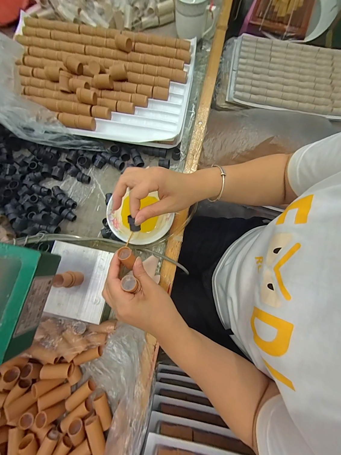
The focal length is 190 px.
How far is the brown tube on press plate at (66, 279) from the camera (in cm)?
30.0
